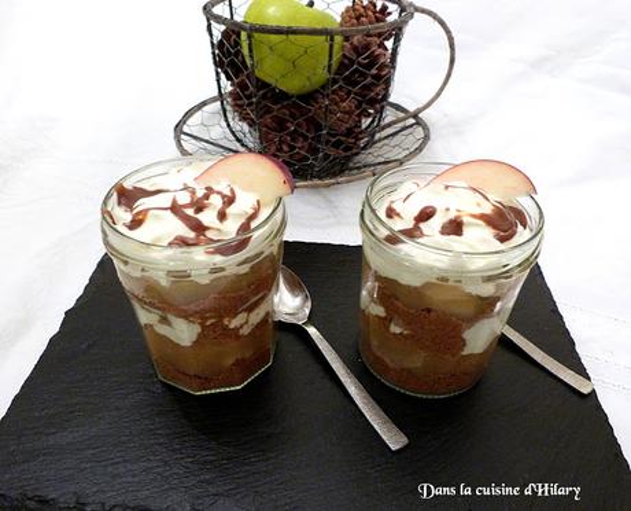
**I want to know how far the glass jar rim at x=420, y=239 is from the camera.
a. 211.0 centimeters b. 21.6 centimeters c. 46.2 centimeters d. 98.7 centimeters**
c.

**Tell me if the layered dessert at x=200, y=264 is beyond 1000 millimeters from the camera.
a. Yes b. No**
b.

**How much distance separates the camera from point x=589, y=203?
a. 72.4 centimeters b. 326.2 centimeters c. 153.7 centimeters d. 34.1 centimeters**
a.

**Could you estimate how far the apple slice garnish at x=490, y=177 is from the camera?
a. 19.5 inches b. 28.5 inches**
a.

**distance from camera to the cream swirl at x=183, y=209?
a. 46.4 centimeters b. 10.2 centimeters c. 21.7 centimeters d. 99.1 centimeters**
a.

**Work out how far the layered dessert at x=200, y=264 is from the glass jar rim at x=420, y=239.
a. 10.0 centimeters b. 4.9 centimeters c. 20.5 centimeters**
a.

